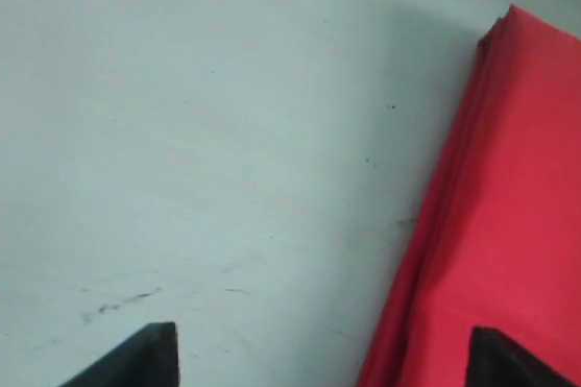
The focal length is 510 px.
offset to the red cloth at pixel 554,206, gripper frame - right 94 millimetres, up 4 millimetres, forward 102 millimetres
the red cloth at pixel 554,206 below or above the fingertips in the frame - above
